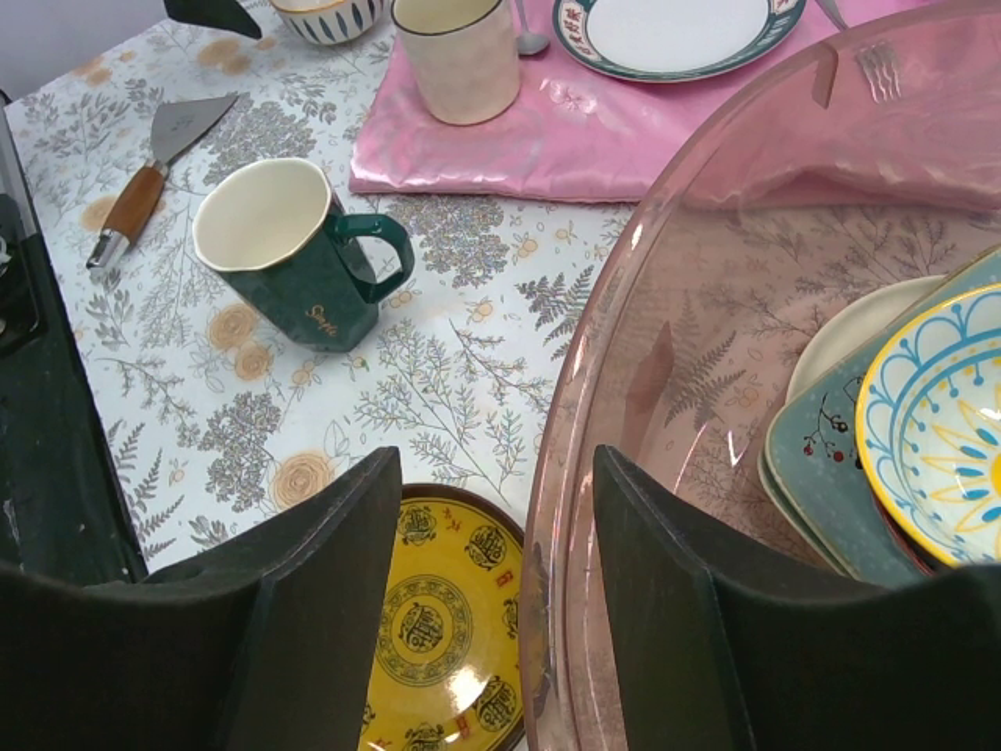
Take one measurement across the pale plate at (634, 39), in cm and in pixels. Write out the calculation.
Physical span ≈ 16.9 cm
Edges: (560, 41), (781, 41)
Apparent span = 781 - 560 = 221 px
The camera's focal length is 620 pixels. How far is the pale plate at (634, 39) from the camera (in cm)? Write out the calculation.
Distance from the camera = focal length * physical span / apparent span = 620 * 16.9 / 221 = 47.4 cm
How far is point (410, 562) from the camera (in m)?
0.339
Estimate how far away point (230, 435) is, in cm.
41.2
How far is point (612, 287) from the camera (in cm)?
21.9
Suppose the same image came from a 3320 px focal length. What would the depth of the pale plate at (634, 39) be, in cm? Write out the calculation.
Distance from the camera = focal length * physical span / apparent span = 3320 * 16.9 / 221 = 253.9 cm
